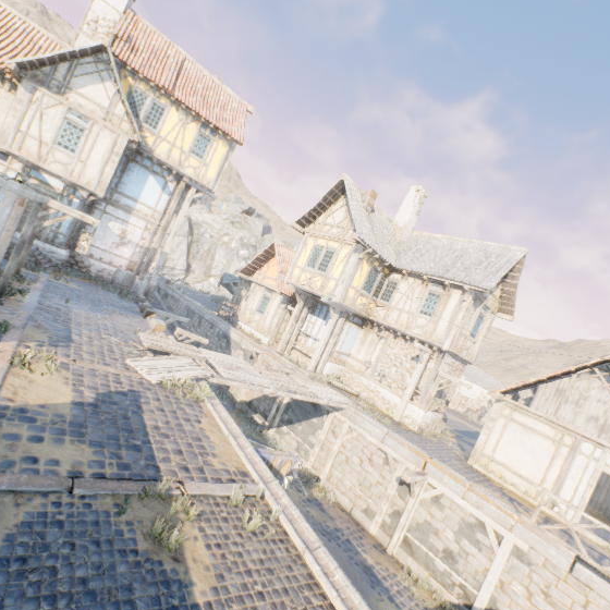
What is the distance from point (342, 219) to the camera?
1803 centimetres

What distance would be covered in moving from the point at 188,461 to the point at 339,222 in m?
14.5

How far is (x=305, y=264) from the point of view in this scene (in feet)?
61.8

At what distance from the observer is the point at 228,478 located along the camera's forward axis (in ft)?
19.0

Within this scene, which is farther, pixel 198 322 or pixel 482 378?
pixel 482 378

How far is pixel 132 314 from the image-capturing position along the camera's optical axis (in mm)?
14356

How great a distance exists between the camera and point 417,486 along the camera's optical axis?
11480 millimetres

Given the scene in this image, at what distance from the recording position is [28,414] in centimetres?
523

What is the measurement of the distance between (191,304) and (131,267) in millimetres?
6889

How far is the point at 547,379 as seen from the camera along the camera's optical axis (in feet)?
42.4

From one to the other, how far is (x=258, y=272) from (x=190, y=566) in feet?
69.7

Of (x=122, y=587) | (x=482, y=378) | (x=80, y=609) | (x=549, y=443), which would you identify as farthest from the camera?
(x=482, y=378)

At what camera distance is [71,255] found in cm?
1724

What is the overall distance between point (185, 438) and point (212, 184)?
53.2 ft

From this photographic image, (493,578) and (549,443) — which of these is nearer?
(493,578)

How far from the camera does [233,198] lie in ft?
217

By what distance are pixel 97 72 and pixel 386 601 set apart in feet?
74.0

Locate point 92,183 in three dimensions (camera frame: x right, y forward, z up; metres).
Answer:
(-9.77, 16.29, 5.57)

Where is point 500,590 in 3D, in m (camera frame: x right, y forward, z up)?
(5.52, 9.58, -8.07)

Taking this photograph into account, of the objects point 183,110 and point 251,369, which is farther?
point 183,110

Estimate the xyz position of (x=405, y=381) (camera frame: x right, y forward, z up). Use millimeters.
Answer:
(5001, 17099, -3809)

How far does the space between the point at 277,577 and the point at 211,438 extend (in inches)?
125

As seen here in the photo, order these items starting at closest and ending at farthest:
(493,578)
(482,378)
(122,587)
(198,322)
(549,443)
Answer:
(122,587) < (493,578) < (549,443) < (198,322) < (482,378)
